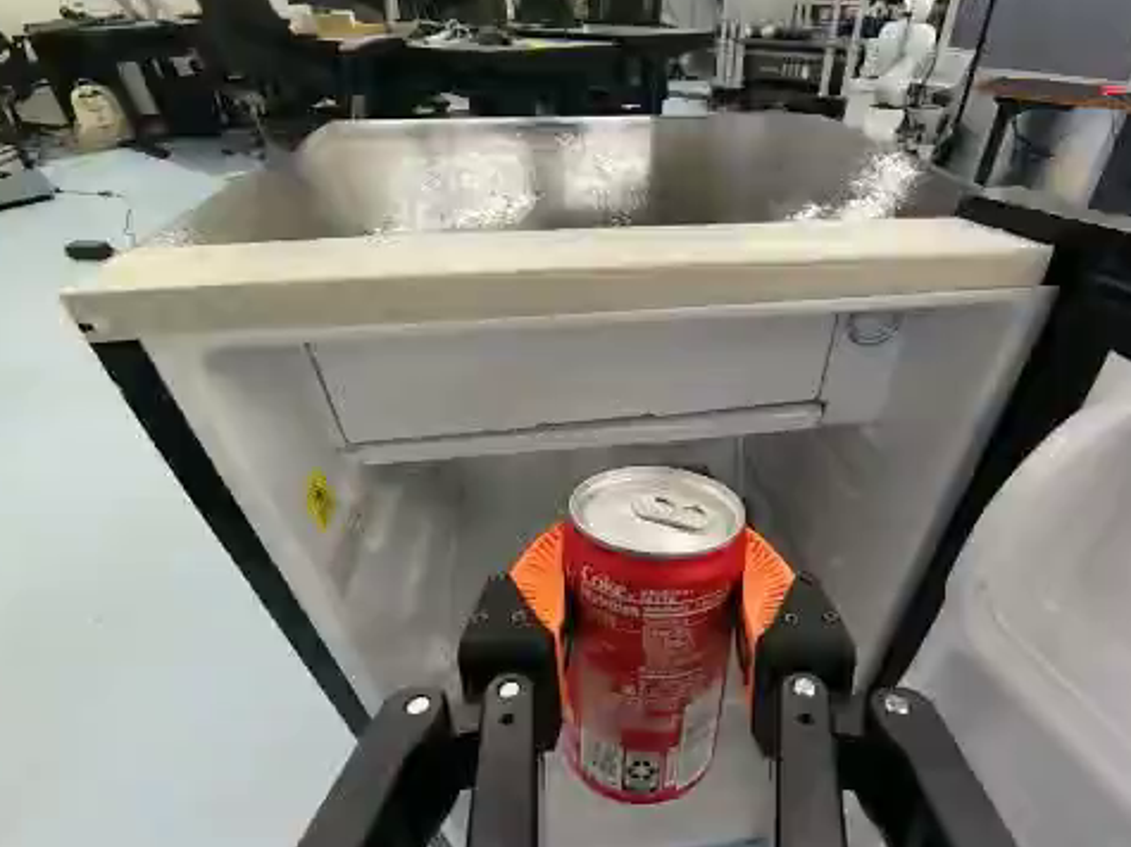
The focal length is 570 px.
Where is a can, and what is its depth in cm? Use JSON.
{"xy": [655, 543], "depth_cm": 16.6}
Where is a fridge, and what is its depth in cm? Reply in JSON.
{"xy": [1077, 496], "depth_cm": 26.4}
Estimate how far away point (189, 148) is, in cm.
401.5
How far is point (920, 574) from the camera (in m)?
0.422
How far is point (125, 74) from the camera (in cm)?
385.6
